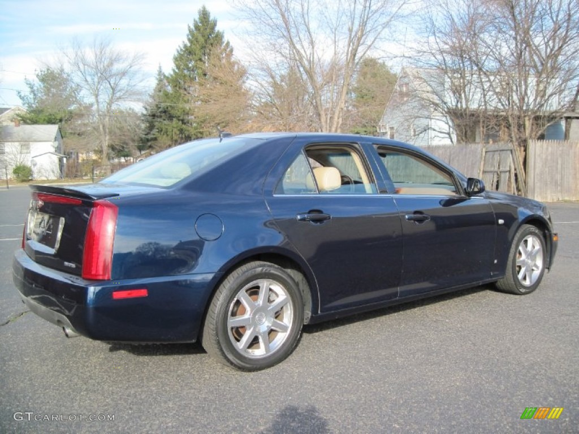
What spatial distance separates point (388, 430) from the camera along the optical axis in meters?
2.69

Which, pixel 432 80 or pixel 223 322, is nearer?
pixel 223 322

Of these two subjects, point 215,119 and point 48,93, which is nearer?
point 215,119

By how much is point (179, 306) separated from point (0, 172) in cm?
5294

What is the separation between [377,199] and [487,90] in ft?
61.2

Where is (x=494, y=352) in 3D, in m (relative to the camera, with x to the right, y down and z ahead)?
(1.46, 0.97, 3.73)

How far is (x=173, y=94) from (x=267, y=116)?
106 feet

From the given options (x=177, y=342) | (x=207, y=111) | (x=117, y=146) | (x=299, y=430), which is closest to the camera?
(x=299, y=430)

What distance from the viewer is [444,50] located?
21172mm

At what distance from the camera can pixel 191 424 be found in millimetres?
2738

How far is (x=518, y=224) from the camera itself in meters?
5.11

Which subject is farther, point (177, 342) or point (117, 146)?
point (117, 146)

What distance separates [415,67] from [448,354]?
20.6 metres

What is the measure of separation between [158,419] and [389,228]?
217 centimetres

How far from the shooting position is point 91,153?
212 ft

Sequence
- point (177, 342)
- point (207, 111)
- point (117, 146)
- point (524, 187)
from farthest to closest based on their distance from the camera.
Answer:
point (117, 146) → point (207, 111) → point (524, 187) → point (177, 342)

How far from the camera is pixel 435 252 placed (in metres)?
4.34

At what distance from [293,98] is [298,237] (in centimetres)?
2309

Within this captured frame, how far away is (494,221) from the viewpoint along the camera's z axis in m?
4.86

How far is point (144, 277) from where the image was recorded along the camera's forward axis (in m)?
3.00

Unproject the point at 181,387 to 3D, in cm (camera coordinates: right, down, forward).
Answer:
(-65, 104, 316)

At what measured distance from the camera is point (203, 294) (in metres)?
3.15

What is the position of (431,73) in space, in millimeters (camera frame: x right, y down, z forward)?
(6350, -6400, 23297)
